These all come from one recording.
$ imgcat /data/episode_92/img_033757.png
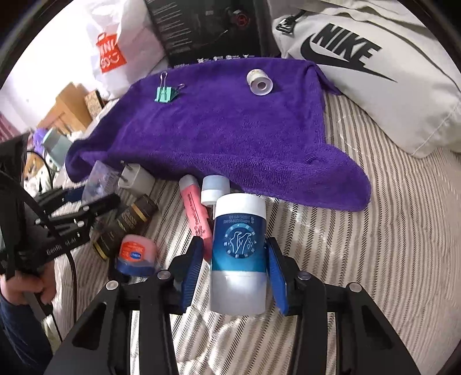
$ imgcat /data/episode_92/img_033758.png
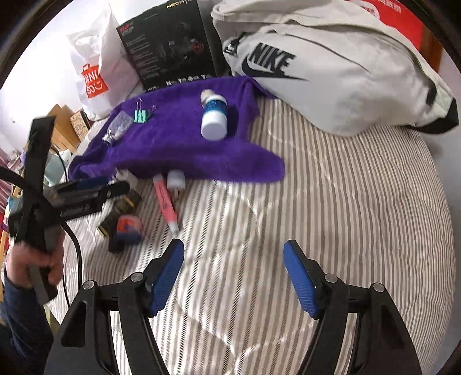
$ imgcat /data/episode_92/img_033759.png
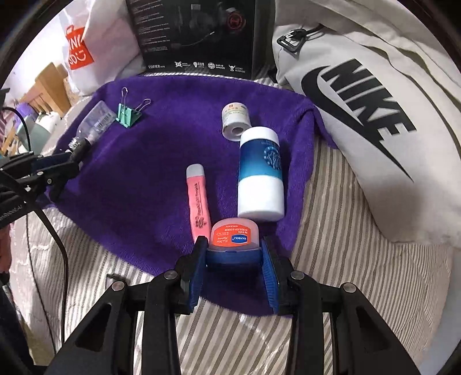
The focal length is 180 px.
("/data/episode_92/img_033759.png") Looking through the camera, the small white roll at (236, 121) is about 154mm away.
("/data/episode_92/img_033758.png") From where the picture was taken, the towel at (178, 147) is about 253mm away.
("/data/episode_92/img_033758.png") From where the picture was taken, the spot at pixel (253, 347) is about 123mm away.
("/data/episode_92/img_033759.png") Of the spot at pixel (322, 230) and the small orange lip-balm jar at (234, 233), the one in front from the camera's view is the small orange lip-balm jar at (234, 233).
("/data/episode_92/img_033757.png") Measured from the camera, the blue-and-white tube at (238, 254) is 89mm away.
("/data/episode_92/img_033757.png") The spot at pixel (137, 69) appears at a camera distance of 275mm.
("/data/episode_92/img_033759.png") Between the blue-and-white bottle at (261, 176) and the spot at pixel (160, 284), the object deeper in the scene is the blue-and-white bottle at (261, 176).
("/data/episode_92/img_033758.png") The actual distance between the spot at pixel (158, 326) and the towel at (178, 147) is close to 244mm.
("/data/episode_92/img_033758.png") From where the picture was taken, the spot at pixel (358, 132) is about 209mm away.
